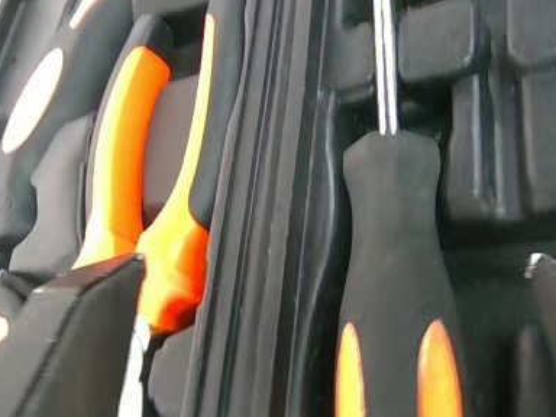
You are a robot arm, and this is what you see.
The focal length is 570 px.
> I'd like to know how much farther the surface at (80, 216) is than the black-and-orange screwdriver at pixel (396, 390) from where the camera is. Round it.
Close to 7 cm.
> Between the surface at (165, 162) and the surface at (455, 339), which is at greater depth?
The surface at (165, 162) is more distant.
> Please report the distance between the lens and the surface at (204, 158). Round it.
About 14 cm.
